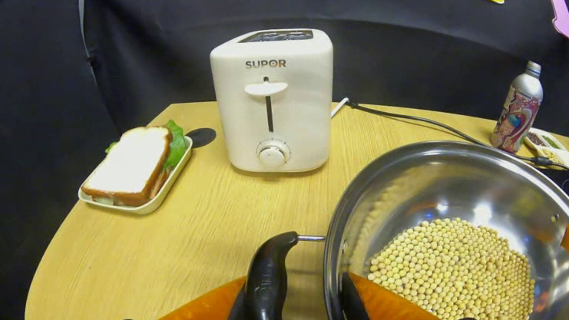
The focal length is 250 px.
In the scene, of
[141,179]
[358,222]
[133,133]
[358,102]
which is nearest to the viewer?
[358,222]

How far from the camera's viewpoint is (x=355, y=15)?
1.342 feet

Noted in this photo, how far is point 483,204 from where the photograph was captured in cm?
18.8

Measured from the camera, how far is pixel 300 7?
406 millimetres

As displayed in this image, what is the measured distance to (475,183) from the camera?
0.620 feet

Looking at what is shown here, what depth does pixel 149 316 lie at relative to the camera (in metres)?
0.14

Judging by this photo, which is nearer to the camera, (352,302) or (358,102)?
(352,302)

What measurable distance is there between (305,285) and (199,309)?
95 millimetres

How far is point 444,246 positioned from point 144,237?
0.28m

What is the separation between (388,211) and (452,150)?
3.59 inches

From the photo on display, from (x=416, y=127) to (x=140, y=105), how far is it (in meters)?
0.61

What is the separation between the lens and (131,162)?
24.3 cm

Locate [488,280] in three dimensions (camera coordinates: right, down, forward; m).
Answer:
(0.177, 0.117, 0.133)

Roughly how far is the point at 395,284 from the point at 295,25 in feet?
1.67

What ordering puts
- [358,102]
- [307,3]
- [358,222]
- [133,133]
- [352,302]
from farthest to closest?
[358,102] → [307,3] → [133,133] → [358,222] → [352,302]

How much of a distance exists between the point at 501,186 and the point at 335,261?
0.20 metres

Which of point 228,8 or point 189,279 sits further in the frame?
point 228,8

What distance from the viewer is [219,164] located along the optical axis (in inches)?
11.46

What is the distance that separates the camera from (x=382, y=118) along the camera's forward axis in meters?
0.38

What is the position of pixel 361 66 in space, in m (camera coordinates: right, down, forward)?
(0.159, -0.231, 0.473)

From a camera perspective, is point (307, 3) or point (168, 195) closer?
point (168, 195)

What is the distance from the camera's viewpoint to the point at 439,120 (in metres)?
0.37

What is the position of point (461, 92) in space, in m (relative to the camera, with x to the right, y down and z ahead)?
(0.433, -0.203, 0.473)
